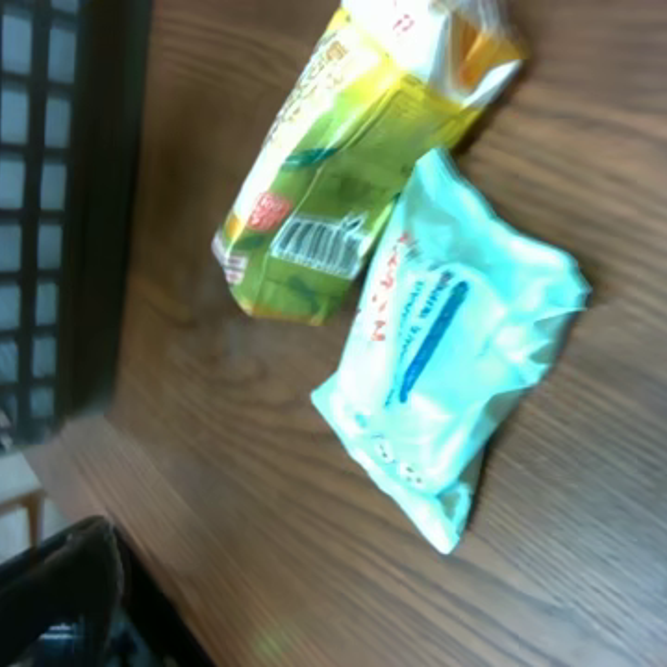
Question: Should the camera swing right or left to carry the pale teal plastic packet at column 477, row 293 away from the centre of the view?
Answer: Left

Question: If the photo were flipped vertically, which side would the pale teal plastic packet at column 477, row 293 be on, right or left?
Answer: Right

